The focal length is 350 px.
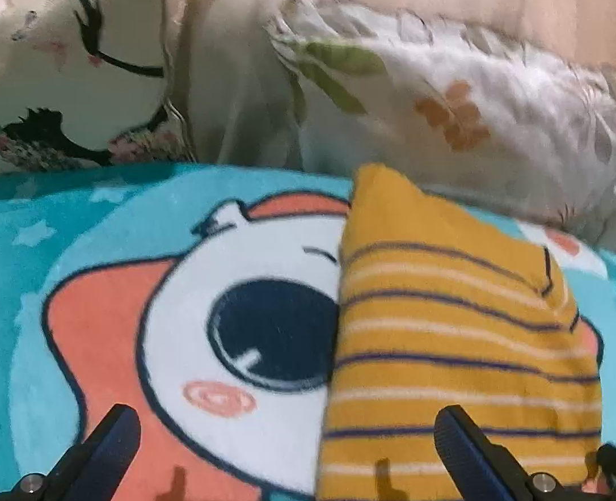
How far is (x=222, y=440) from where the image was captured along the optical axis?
18.6cm

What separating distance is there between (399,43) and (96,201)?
0.350m

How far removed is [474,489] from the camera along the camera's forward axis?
0.230 ft

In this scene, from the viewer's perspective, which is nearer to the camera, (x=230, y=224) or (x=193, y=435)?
(x=193, y=435)

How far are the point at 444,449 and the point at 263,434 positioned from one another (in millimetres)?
132

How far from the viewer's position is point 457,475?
8.2 centimetres

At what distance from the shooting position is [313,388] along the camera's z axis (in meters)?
0.218

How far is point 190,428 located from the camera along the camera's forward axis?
0.614 ft

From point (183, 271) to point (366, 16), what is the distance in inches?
11.48

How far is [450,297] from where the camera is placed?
211 mm

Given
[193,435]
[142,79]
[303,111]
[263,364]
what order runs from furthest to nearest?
[303,111]
[142,79]
[263,364]
[193,435]

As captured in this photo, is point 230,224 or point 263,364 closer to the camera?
point 263,364

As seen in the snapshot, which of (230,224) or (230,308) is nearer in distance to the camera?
(230,308)

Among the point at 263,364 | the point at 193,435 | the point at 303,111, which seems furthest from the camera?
the point at 303,111

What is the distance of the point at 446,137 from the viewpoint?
0.326m

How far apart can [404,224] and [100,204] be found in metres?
0.309

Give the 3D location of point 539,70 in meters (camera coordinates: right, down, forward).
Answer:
(0.247, -0.205, 0.279)

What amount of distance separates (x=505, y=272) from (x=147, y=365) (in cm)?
27.4

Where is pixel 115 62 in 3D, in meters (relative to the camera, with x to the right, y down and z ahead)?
(-0.170, -0.182, 0.253)

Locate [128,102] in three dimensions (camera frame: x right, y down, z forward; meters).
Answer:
(-0.178, -0.159, 0.302)

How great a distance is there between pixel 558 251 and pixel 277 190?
34.4 centimetres

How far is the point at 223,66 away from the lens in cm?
34.8

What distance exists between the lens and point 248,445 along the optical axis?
0.608 ft
